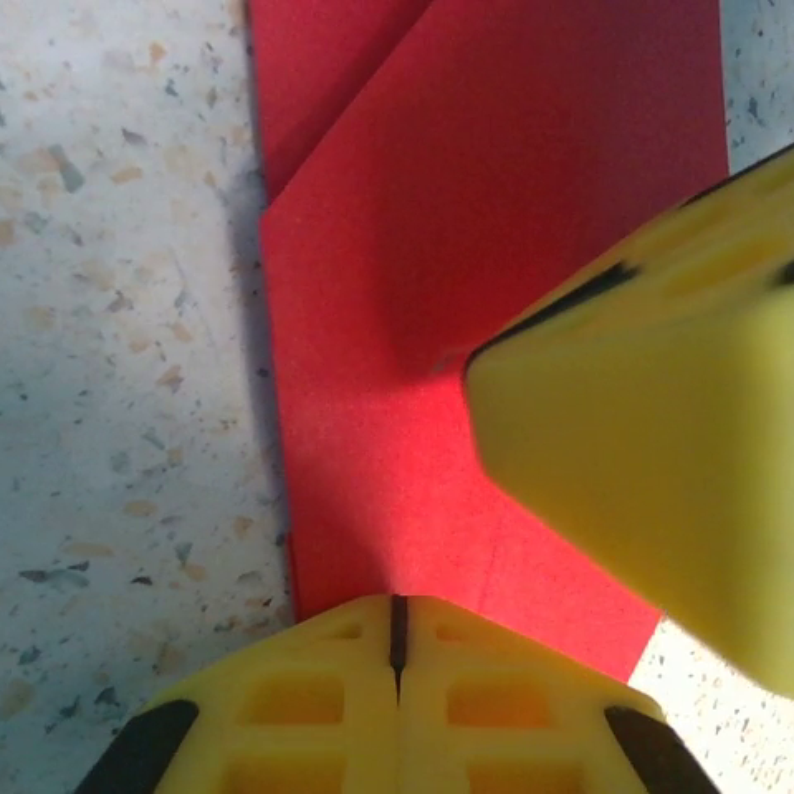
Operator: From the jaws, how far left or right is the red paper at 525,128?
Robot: 19 millimetres right
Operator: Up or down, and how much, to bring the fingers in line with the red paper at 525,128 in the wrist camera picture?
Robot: 65 millimetres up
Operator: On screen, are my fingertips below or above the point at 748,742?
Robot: above
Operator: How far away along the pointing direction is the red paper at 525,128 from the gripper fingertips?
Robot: ~39 millimetres
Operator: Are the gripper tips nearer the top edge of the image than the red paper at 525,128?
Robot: no
